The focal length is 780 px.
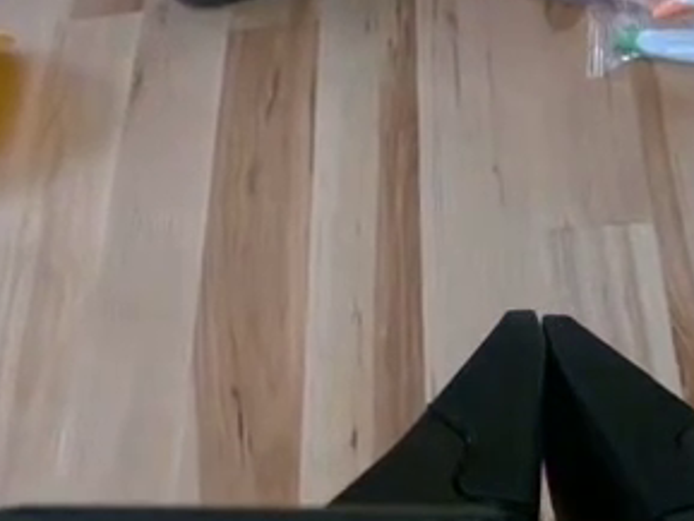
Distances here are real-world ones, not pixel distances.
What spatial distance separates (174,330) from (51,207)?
8.7 centimetres

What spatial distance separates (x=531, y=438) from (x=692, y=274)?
226 millimetres

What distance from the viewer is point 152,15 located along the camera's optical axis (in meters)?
0.387

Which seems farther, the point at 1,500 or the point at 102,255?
the point at 102,255

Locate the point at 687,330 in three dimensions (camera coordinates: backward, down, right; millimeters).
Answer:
(-261, 25, 120)

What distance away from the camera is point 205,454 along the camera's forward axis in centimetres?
29.3

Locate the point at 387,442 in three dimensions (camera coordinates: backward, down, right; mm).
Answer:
(-276, 64, 15)

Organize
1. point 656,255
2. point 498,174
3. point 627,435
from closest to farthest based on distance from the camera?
point 627,435 → point 656,255 → point 498,174

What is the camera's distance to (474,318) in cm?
28.4

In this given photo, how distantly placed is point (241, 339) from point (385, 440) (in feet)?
0.228

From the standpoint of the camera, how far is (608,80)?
12.09 inches

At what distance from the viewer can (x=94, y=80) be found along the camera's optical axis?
1.243ft

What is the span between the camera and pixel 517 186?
30.0 centimetres

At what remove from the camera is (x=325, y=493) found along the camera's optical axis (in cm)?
27.5

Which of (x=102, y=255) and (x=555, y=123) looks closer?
(x=555, y=123)

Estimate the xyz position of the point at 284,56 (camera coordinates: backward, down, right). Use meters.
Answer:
(-0.356, -0.092, -0.027)

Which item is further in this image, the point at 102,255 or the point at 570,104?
the point at 102,255

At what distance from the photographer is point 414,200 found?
310 millimetres

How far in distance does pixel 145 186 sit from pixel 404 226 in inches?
4.59

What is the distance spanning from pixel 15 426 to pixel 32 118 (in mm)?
143

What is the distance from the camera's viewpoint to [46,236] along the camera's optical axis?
1.149ft

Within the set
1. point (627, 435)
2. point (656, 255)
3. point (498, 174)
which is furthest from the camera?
point (498, 174)

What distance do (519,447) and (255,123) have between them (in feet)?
0.962
